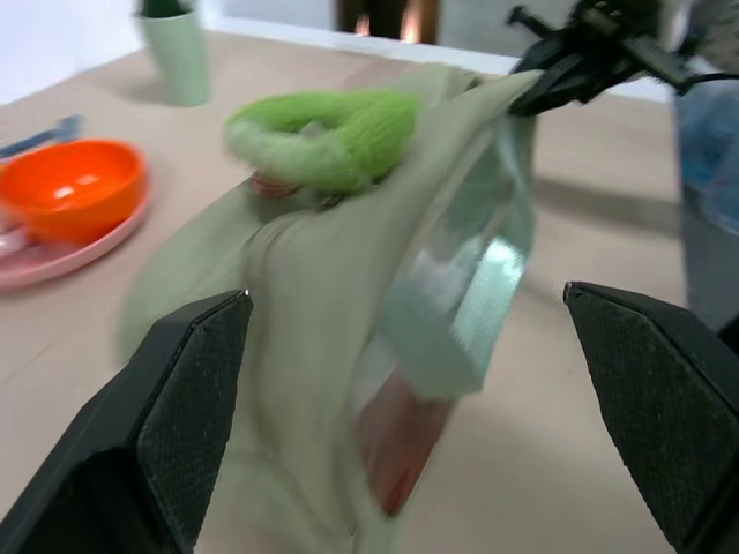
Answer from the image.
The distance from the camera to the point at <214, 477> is 8 cm.
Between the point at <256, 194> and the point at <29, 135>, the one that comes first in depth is the point at <256, 194>.
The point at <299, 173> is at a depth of 16 cm.
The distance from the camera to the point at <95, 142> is 41 cm.
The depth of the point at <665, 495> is 7 cm.
